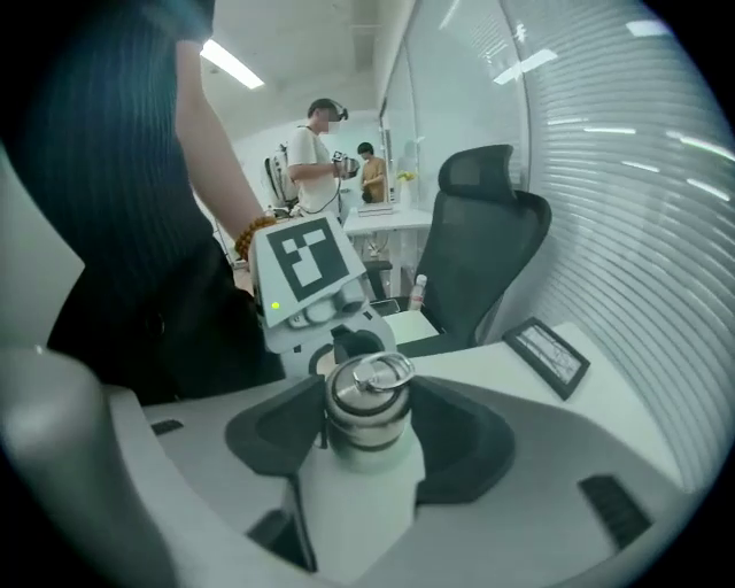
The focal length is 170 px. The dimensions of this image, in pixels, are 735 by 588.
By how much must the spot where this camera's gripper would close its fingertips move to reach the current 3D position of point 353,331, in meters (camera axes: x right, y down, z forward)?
(-0.007, -0.016, 0.058)

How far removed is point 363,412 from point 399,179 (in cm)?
158.8

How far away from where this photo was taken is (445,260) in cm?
63.2

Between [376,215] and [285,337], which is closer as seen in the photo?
[285,337]

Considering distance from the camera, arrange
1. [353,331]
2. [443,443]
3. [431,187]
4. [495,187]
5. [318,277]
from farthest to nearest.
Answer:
1. [431,187]
2. [495,187]
3. [353,331]
4. [318,277]
5. [443,443]

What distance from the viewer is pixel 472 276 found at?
49.8cm

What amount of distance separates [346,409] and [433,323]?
0.669 meters

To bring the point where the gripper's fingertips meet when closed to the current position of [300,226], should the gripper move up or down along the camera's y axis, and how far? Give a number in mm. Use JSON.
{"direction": "up", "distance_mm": 101}

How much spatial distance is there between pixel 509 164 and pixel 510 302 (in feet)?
1.529

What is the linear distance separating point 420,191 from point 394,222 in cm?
57.5

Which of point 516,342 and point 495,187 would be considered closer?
point 516,342

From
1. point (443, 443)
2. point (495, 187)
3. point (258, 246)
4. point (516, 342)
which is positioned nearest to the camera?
point (443, 443)

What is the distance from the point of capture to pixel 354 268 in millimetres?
145

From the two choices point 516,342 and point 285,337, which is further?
point 516,342

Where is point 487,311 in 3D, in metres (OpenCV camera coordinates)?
(0.353, 0.055, 0.451)

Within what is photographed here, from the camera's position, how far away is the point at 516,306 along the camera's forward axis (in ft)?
1.684

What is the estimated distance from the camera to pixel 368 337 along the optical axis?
0.579 ft

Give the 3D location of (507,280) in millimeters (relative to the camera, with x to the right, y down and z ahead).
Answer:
(363, -33, 380)

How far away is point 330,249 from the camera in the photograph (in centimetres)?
13.1

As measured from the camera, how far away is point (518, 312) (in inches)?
19.88

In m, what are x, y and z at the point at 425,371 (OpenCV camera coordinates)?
(0.086, 0.117, 0.238)

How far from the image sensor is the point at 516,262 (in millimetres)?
353

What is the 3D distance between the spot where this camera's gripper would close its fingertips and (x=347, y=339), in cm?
7.4

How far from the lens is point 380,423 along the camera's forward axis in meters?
0.081

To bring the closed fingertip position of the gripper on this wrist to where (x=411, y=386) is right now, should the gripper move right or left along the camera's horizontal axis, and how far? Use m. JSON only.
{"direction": "right", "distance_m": 0.033}

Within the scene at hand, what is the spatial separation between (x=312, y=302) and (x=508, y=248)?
0.492m

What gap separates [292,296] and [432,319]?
68.8 cm
